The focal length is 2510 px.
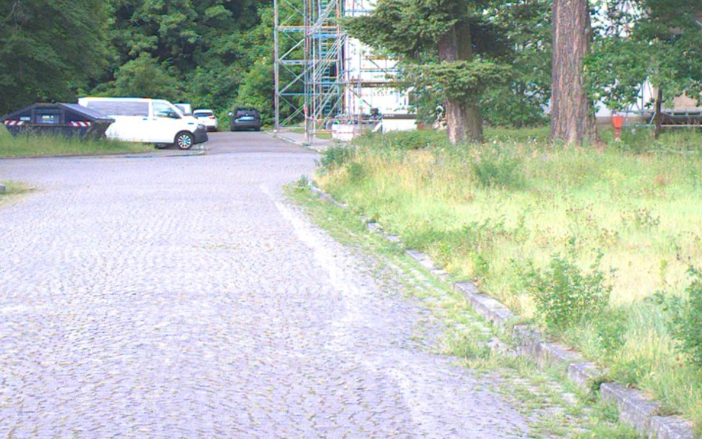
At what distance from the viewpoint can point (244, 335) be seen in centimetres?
1719

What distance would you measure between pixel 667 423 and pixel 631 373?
6.38 ft

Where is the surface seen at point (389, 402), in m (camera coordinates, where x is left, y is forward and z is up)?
(-0.20, 13.34, -0.96)

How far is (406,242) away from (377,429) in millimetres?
16954

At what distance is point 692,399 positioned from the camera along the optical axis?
40.5 feet

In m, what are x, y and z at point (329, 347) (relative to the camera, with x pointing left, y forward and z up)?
(0.14, 16.53, -0.84)

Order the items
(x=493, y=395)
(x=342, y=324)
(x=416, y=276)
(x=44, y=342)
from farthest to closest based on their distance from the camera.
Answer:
(x=416, y=276)
(x=342, y=324)
(x=44, y=342)
(x=493, y=395)

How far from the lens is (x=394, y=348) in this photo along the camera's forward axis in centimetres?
1685

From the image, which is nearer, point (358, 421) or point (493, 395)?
point (358, 421)

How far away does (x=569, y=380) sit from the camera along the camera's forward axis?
49.0ft

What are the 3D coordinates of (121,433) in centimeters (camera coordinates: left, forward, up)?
(108, 1186, -100)

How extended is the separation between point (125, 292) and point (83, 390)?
7.33 m

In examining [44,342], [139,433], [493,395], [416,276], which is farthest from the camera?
[416,276]

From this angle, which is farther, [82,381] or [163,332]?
[163,332]

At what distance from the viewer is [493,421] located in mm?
12731

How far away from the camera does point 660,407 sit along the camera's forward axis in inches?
502

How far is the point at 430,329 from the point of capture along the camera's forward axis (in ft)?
60.1

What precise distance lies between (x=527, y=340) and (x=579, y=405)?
11.4 feet

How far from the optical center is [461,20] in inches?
2155

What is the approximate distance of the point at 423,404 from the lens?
13.3 meters

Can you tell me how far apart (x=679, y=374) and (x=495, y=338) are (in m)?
4.72

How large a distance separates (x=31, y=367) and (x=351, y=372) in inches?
76.5

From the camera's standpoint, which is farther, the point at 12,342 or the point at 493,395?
the point at 12,342
